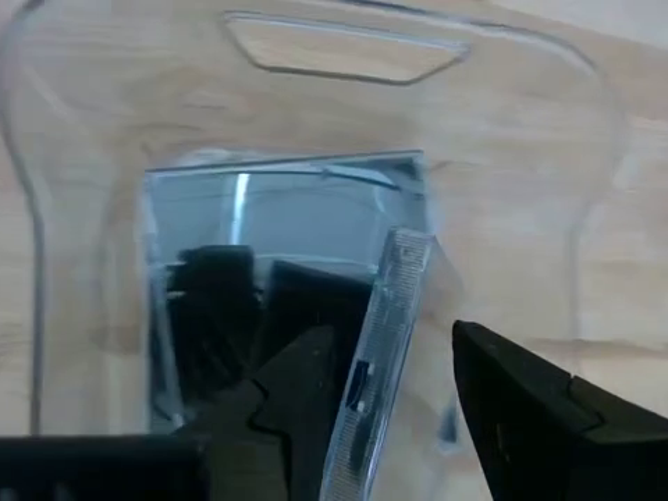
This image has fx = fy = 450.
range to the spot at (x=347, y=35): 0.225 metres
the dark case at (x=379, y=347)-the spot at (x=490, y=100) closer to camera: the dark case at (x=379, y=347)
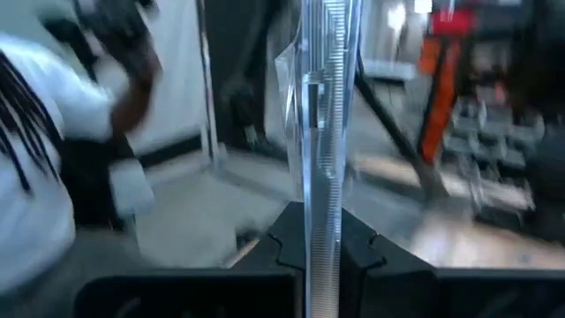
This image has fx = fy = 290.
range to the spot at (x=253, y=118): 0.680 metres
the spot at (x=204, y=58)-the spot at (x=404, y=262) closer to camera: the spot at (x=404, y=262)
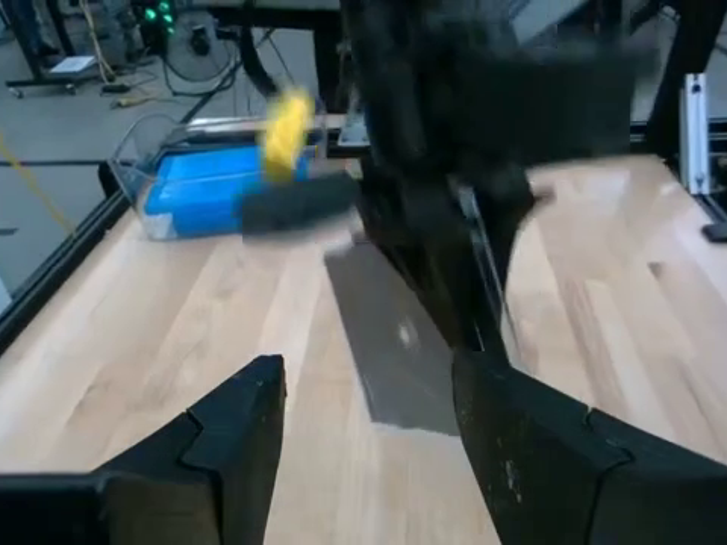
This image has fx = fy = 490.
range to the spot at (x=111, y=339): 0.461 metres
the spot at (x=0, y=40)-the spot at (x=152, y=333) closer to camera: the spot at (x=152, y=333)
